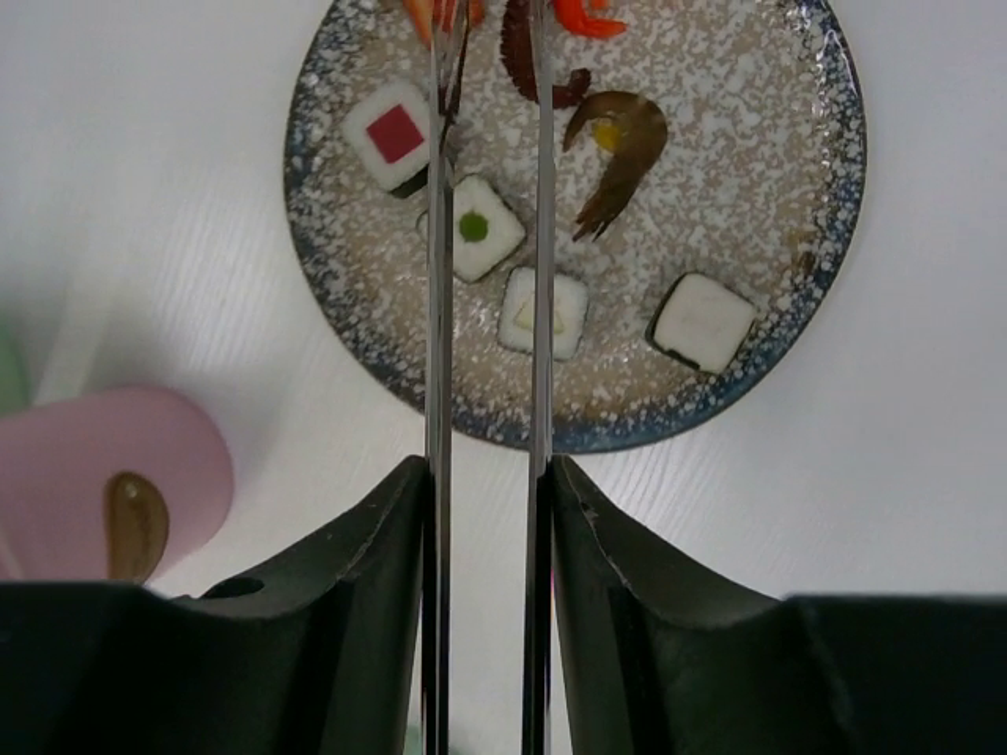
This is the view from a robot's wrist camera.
Q1. Is the food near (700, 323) narrower than 100 millimeters or not? Reply YES or NO.
A1. YES

Q2. If someone slid the food over to the shrimp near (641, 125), would it travel up or down in the frame?
A2. up

Q3. To place the food at the horizontal centre of the image, should we move it left or right?
A3. left

Q4. Tell me whether the speckled plate near (746, 203) needs to go down or up in the image to reach the food.
A4. down

Q5. With the gripper camera fixed, should the speckled plate near (746, 203) be shifted right or left to centre it horizontally?
A5. left

